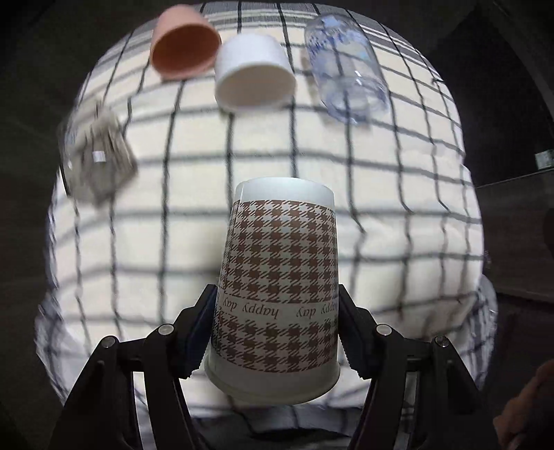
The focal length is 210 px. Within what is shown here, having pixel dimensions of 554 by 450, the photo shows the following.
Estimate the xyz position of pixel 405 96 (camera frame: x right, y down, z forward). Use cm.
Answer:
(17.1, -18.0, 19.4)

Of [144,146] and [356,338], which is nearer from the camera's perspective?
[356,338]

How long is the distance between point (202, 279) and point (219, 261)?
0.070 ft

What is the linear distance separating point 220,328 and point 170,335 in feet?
0.073

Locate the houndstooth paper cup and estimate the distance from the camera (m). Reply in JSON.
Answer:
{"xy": [277, 284], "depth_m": 0.078}

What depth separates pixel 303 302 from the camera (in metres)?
0.078

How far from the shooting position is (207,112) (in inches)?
6.94

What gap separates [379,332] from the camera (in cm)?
7.0

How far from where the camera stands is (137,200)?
168mm

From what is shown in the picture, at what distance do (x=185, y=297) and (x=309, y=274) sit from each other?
5.21 inches

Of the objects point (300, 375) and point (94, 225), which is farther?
point (94, 225)

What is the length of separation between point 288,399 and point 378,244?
15.9 cm

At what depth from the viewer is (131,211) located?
167mm

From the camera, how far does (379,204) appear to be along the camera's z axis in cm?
18.5

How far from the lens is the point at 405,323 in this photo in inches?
7.17

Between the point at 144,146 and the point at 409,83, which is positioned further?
the point at 409,83

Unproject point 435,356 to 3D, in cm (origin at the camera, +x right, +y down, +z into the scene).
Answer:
(6.0, 4.6, 5.3)

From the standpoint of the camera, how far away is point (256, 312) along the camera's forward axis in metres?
0.076
